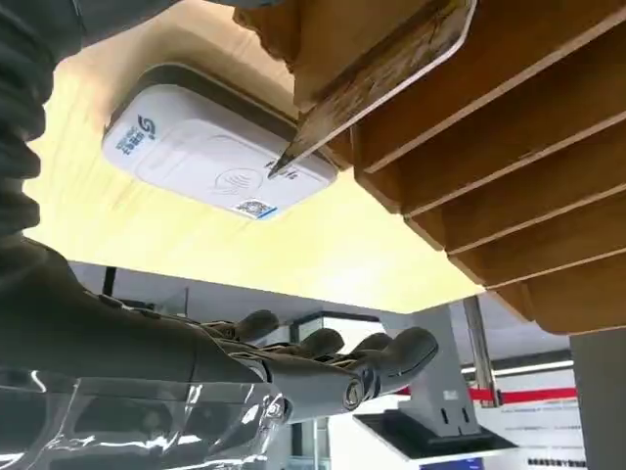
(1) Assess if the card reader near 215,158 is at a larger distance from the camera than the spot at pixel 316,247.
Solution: No.
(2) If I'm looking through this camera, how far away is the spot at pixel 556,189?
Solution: Roughly 13.1 centimeters.
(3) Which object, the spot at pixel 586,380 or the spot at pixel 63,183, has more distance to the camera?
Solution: The spot at pixel 63,183.
